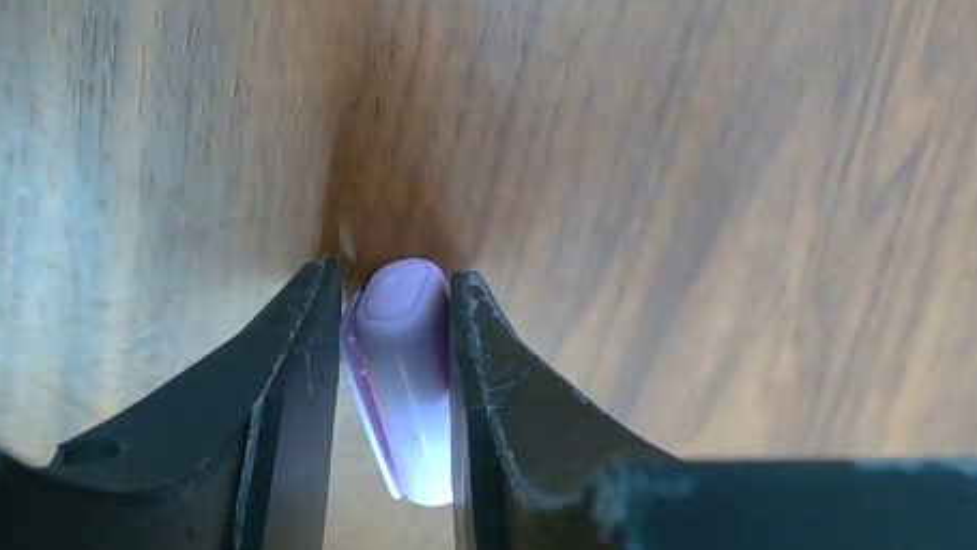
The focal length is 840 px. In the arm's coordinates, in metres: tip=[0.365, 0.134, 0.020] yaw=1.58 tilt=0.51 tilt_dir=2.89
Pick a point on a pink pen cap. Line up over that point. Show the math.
Pink pen cap: at (394, 336)
Going straight down, the gripper lands at: (392, 293)
Error right in the image: about -0.001 m
Error up in the image: about -0.001 m
Image right, in the arm's axes = (cos(yaw), sin(yaw)) = (cos(1.58), sin(1.58)) = (-0.009, 1.000)
Image up, in the arm's axes = (-sin(yaw), cos(yaw)) = (-1.000, -0.009)
Move = error right * image right + error up * image up = -0.001 * (-0.009, 1.000) + (-0.001) * (-1.000, -0.009) = (0.001, -0.001) m
New position = tip + move = (0.365, 0.134) + (0.001, -0.001) = (0.366, 0.133) m
Distance to move = sqrt(0.001^2 + (-0.001)^2) = 0.001 m
Lined up before moving (within 0.02 m)? 0.001 < 0.02, so yes
